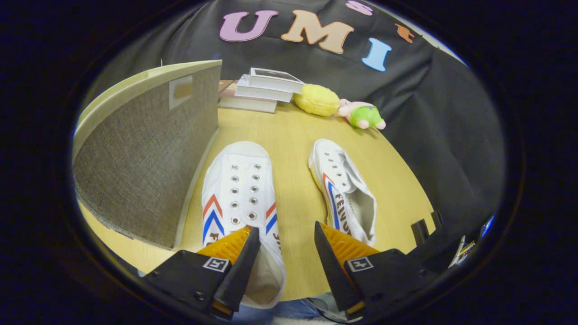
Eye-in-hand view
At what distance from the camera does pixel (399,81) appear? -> 59.8 cm.
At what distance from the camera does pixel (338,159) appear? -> 24.6 cm.
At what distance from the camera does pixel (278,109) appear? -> 40.0 cm.
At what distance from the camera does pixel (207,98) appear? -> 16.2 cm.
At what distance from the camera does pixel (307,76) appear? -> 66.2 cm.
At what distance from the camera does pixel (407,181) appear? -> 40.2 cm.
